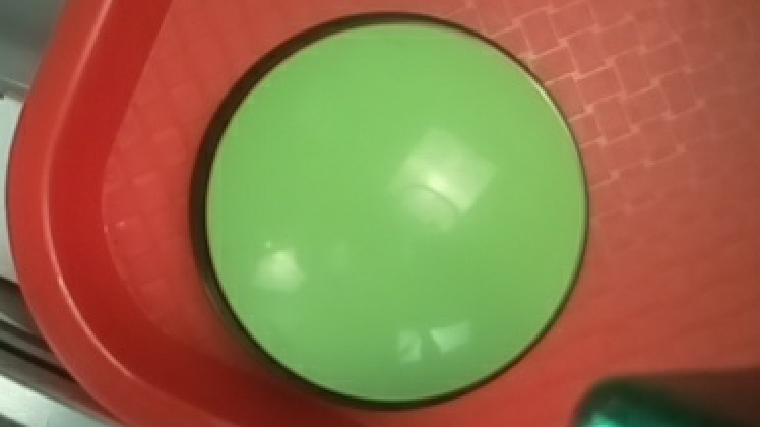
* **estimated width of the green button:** 2.9 inches.
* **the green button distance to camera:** 4.8 inches.
